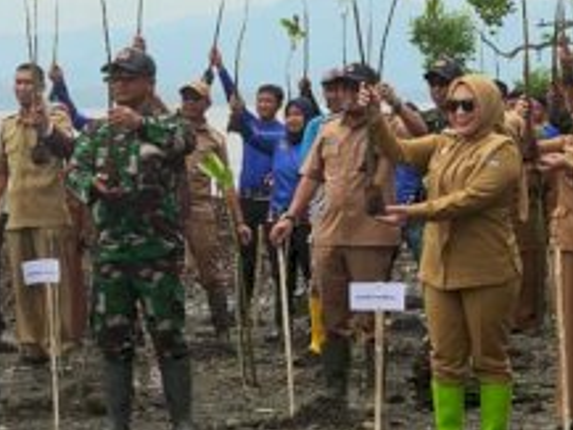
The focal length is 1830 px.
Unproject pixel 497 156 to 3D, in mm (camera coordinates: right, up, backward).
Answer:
(1001, 275, -8626)

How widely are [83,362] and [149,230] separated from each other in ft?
9.06

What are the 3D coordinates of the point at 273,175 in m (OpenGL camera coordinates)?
(-0.10, 0.31, -14.50)

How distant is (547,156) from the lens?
9.45m

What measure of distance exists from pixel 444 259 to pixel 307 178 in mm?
2327

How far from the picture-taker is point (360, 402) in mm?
11034

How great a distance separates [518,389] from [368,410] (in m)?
1.38

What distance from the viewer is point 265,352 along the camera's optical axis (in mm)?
13822

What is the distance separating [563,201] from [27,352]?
16.3 ft

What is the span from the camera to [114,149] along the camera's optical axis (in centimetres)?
932

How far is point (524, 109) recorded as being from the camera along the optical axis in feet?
32.6

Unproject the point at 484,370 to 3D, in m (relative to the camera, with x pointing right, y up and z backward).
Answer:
(0.94, -0.74, -8.68)

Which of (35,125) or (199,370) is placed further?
(199,370)

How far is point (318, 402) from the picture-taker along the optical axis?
10533 millimetres

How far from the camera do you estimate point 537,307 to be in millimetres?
15046

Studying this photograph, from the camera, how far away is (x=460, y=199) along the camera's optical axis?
852 cm

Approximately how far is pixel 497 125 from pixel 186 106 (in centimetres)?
438

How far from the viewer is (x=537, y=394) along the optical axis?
11.3 metres

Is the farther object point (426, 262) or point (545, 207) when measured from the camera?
point (545, 207)

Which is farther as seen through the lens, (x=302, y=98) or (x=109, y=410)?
(x=302, y=98)

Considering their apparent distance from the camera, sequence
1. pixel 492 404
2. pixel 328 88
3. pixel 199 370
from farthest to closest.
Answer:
pixel 199 370
pixel 328 88
pixel 492 404

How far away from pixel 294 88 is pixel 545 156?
735 centimetres

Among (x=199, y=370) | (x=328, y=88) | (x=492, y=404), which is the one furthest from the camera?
(x=199, y=370)
